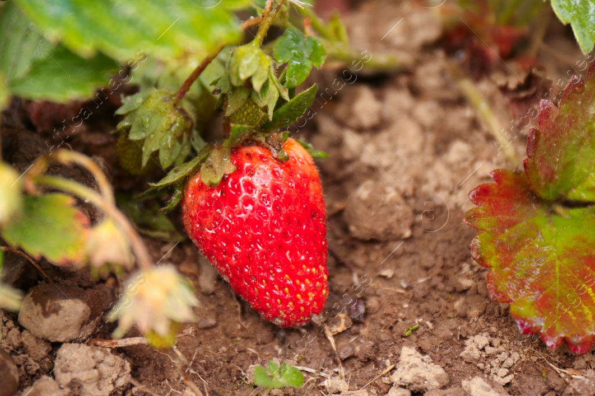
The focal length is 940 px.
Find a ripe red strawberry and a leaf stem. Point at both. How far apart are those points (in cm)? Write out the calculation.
Ripe red strawberry: pixel (264, 232), depth ~ 18.1 cm
Leaf stem: pixel (100, 199), depth ~ 15.1 cm
Offset across the image ~ 2.7 cm
Depth offset = 18.1 - 15.1 = 3.0 cm
Distance = sqrt(offset across the image**2 + depth offset**2) = sqrt(2.7**2 + 3.0**2) = 4.0 cm
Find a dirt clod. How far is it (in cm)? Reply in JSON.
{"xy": [56, 313], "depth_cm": 18.2}
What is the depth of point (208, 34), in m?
0.15
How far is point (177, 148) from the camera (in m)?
0.19
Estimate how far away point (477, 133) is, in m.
0.24
